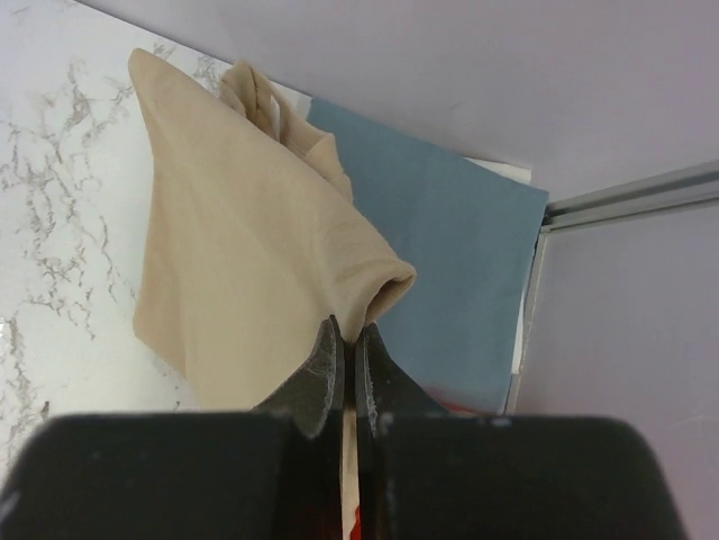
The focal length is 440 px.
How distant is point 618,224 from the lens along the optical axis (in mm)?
468

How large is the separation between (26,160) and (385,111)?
30.1 centimetres

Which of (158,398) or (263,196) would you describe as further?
(158,398)

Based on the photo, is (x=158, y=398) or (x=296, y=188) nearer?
(x=296, y=188)

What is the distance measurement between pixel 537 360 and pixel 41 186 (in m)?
0.522

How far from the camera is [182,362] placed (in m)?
0.341

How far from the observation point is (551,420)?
34mm

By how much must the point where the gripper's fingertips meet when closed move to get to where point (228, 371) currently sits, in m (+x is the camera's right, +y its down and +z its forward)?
(-0.074, 0.038, 0.109)

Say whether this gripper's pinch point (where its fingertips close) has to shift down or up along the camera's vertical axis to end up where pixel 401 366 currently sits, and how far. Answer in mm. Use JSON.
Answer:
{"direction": "down", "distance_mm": 61}

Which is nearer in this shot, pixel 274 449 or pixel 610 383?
pixel 274 449

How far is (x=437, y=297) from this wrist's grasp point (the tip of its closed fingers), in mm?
258

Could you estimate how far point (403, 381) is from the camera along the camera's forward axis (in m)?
0.094

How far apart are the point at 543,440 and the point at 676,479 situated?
0.430 metres

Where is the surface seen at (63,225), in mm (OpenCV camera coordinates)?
(-232, -36, 343)

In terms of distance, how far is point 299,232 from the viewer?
0.579 feet

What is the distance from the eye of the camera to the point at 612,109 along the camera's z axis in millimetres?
331

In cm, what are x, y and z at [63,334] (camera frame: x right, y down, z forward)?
(-22.9, 4.9, 33.9)

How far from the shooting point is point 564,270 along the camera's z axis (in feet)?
1.701

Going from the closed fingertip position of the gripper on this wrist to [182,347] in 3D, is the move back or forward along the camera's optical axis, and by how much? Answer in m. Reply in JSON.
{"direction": "forward", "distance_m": 0.180}

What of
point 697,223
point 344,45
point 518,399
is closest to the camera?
point 344,45

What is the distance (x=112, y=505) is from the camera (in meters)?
0.030

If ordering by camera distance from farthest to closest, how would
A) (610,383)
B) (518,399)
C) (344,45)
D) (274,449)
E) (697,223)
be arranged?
(518,399) → (610,383) → (697,223) → (344,45) → (274,449)

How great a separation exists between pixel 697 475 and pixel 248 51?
0.499 m

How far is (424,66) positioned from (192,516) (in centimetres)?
35.6

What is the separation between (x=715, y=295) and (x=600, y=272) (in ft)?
0.383

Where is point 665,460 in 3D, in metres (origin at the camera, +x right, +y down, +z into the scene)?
(0.257, 0.158, 0.362)

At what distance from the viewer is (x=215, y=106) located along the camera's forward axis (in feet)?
0.717
